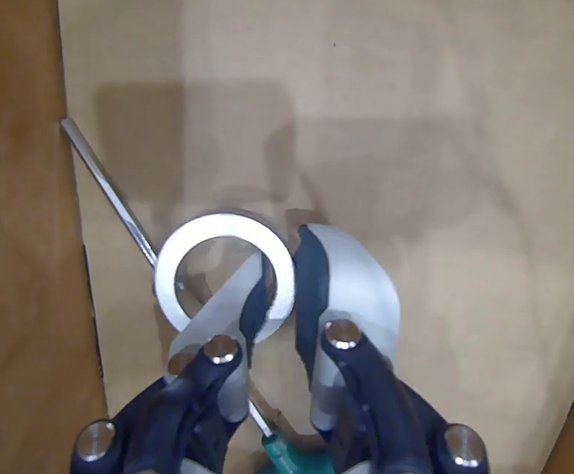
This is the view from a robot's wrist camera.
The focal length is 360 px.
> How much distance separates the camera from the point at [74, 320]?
13.6 centimeters
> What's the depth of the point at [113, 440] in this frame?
6.8 centimeters
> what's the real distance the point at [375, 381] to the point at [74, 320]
11.9 centimeters
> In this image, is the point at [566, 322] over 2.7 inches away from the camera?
yes
